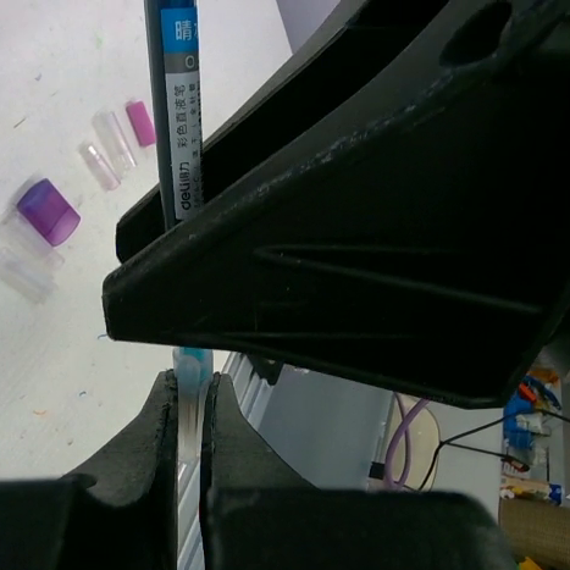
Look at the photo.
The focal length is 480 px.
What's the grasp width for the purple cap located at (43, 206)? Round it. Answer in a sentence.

A gripper closing on the purple cap located at (43, 206) needs an opening of about 3 cm.

